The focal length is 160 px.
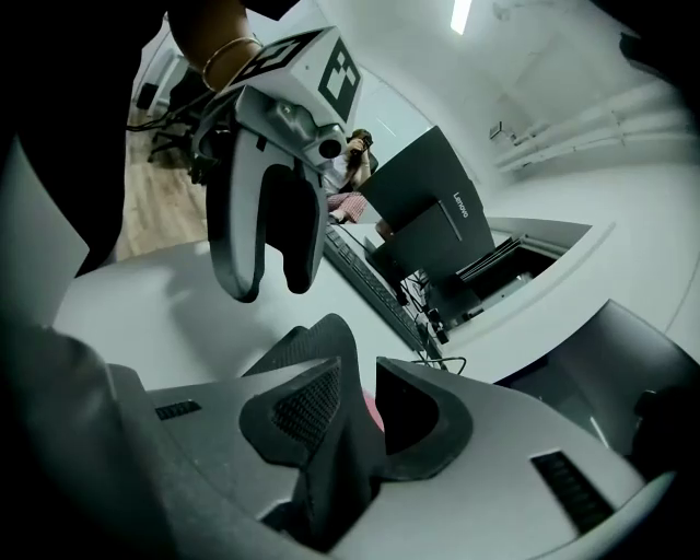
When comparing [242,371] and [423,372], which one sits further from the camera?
[242,371]

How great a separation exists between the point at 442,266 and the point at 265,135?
2.416 feet

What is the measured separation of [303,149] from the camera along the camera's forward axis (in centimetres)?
10.6

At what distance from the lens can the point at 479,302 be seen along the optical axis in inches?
24.07

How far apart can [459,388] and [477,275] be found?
157.5cm

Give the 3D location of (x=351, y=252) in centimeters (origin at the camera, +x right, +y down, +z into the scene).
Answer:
(-1.4, -6.7, 42.4)

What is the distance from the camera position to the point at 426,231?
50.9 centimetres

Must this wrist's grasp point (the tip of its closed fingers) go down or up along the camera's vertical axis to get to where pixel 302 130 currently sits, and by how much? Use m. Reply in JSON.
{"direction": "up", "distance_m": 0.156}

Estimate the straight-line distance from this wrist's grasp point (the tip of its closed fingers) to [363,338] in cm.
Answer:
18.2

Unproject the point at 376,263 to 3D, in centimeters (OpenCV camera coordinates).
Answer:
(6.7, -5.1, 56.0)

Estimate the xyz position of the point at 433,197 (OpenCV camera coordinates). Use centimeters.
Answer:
(25.7, -27.1, 49.7)

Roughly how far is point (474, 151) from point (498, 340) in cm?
289.2

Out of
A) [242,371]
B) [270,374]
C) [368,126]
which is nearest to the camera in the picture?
[270,374]

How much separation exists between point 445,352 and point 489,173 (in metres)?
2.85

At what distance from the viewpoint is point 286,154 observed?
96 millimetres

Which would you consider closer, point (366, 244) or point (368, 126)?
point (366, 244)

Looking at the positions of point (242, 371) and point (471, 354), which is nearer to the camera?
point (242, 371)

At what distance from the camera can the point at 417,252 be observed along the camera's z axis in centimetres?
55.6

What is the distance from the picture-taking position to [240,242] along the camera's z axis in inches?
2.77

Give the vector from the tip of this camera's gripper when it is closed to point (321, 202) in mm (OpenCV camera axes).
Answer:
(-27, -123, 39)

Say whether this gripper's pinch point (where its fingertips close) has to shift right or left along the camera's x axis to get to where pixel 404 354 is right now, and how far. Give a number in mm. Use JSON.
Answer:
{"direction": "right", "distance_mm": 115}

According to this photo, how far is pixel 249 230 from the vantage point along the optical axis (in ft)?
0.25

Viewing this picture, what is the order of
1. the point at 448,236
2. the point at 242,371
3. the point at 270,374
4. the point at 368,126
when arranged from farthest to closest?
the point at 368,126
the point at 448,236
the point at 242,371
the point at 270,374

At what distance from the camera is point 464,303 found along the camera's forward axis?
675 millimetres

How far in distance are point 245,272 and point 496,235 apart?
6.709 feet

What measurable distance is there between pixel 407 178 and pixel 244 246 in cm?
54.2

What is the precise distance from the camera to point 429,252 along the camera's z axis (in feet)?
1.82
